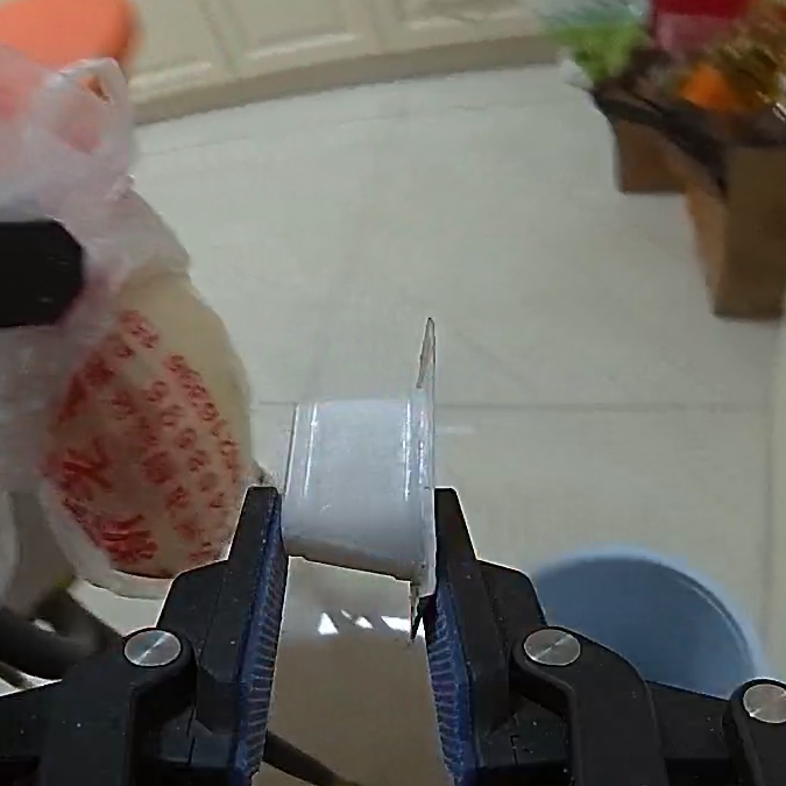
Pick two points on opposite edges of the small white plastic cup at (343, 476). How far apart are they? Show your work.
Real size ~ 2.4 cm
Opposite edges: (283, 477), (434, 476)
Size in the image = sqrt((434 - 283)**2 + (477 - 476)**2) = 151 px
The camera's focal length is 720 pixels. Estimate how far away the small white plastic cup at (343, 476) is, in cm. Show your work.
Depth = focal length * real size / size in the image = 720 * 2.4 / 151 = 11.4 cm
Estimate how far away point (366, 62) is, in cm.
161.7
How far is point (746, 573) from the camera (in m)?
0.690
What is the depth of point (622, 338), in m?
0.968
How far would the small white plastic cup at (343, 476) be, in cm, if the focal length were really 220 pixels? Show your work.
Depth = focal length * real size / size in the image = 220 * 2.4 / 151 = 3.5 cm
